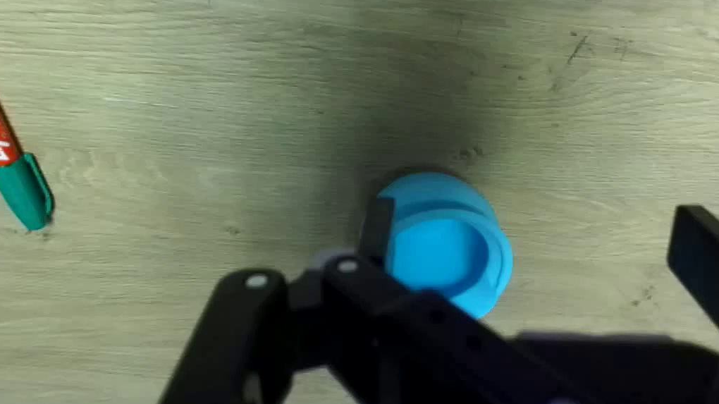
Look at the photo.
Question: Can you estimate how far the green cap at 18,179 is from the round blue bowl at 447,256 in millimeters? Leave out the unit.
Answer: 279

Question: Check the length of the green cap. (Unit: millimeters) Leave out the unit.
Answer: 45

